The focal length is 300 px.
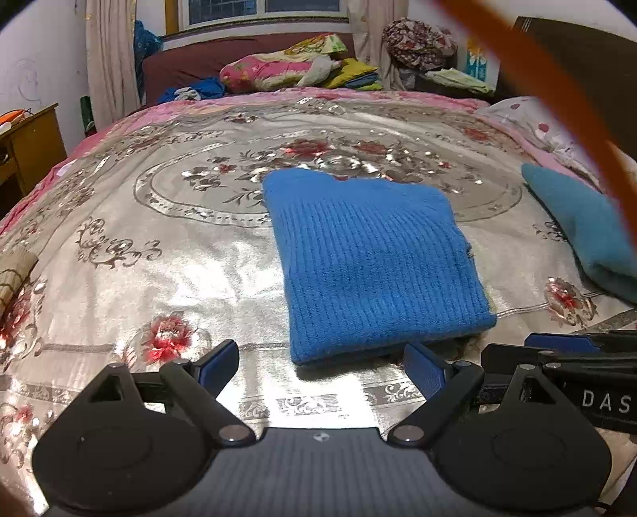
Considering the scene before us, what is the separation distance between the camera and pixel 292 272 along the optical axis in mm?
219

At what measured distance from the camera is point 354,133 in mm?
601

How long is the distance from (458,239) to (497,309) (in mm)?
84

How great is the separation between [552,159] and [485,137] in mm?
220

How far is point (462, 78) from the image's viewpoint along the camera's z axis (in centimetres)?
128.9

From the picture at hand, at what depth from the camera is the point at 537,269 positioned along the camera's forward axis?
290mm

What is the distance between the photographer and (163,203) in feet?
1.20

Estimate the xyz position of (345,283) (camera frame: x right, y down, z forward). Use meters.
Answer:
(0.018, 0.006, 0.213)

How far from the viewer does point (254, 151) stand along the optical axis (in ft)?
1.70

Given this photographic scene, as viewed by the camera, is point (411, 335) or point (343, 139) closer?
point (411, 335)

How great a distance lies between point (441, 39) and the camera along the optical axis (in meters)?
1.35

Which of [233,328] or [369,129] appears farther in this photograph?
[369,129]

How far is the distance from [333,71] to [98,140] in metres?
1.36

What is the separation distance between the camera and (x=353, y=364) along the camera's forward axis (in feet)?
0.70

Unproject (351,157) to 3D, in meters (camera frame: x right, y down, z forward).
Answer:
(0.054, -0.212, 0.501)

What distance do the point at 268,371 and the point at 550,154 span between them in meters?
0.92

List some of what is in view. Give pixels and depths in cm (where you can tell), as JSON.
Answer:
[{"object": "bright blue ribbed knit garment", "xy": [374, 263], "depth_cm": 22.2}, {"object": "folded teal cloth", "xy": [581, 227]}]

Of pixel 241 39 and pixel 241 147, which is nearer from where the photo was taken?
pixel 241 147
